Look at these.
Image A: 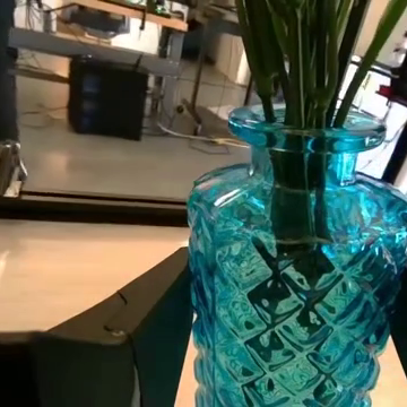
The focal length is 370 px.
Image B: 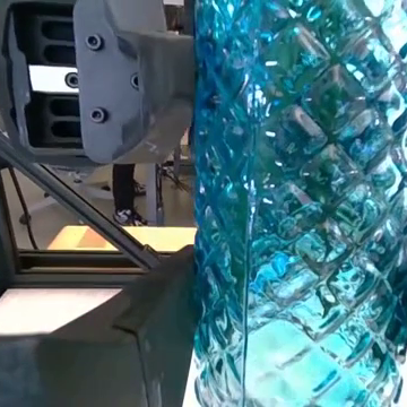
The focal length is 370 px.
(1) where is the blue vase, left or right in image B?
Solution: right
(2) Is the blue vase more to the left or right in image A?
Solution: right
